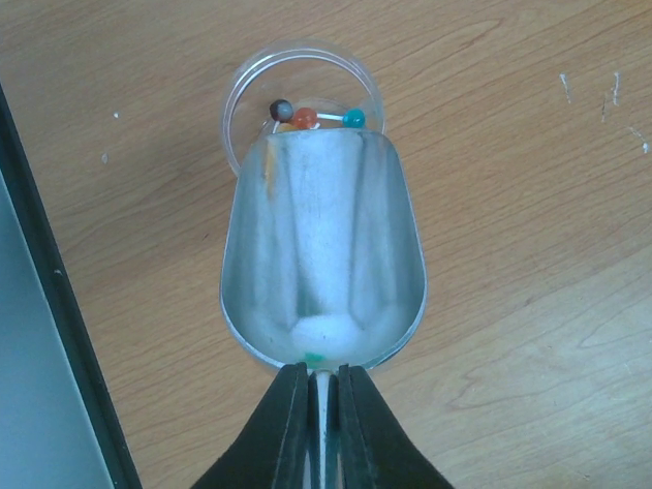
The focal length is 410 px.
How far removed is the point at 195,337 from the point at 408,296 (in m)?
0.177

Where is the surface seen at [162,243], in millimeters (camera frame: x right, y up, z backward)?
(-105, 1, -259)

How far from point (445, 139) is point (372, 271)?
0.528 feet

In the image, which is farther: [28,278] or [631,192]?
[28,278]

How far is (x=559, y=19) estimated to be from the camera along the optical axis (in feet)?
0.834

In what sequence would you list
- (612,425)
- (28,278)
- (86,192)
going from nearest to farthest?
(612,425), (86,192), (28,278)

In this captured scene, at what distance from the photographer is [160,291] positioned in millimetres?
256

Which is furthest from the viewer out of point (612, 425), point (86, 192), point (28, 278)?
point (28, 278)

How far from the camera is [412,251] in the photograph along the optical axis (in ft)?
0.415

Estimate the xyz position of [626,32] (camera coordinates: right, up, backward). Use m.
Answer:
(0.187, 0.131, -0.251)

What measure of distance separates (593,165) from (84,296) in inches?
13.04

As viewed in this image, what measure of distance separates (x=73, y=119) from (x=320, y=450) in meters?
0.284

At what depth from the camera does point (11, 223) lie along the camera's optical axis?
30.9cm

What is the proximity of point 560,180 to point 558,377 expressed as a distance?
0.388ft

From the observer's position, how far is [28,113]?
27.2 centimetres

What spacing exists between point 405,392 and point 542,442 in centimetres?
8.4

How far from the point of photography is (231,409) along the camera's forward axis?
248 mm

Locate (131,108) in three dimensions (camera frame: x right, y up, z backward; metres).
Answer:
(-0.130, 0.091, -0.267)

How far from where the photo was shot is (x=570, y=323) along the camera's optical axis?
0.240 m

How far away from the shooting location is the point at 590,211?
0.800 ft

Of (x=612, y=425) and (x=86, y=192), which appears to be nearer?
(x=612, y=425)

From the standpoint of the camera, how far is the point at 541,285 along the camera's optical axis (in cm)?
24.2

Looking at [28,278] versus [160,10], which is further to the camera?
[28,278]
